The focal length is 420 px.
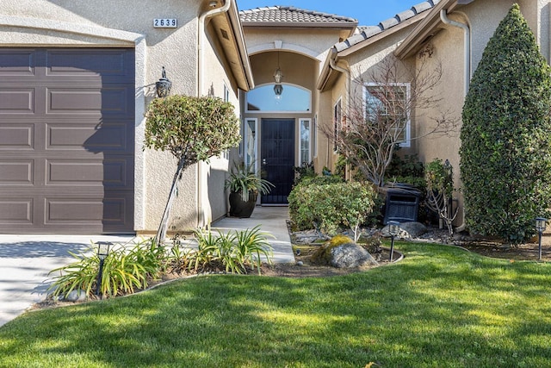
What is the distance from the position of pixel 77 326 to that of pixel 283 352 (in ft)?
4.68

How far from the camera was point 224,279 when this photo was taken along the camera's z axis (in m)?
4.01

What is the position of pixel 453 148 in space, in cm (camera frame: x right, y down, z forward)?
(316, -63, 754)

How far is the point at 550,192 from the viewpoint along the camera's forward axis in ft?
18.0

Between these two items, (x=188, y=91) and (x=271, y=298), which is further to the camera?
(x=188, y=91)

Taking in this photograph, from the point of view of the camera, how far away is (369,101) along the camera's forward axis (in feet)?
29.7

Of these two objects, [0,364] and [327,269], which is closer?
[0,364]

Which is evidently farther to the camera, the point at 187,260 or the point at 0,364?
the point at 187,260

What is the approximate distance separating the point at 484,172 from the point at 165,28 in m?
5.05

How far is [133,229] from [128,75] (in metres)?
2.38

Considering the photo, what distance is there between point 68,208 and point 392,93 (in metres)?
6.01

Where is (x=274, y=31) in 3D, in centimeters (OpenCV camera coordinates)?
(-4, -462, 1288)

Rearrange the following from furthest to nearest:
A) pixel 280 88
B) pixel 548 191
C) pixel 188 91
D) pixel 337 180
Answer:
1. pixel 280 88
2. pixel 337 180
3. pixel 188 91
4. pixel 548 191

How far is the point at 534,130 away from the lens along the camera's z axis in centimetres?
541

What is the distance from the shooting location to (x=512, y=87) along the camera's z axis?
18.0 feet

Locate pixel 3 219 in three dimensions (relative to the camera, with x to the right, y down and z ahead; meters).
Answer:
(-4.20, 0.55, 6.57)

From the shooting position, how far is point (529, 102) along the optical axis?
5.43 m

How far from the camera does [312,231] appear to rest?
7.46 meters

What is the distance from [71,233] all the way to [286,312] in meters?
4.65

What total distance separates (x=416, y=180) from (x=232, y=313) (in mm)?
5855

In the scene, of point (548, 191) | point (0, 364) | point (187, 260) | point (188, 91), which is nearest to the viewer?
point (0, 364)

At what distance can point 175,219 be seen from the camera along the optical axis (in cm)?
651

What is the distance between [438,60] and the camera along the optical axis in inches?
323
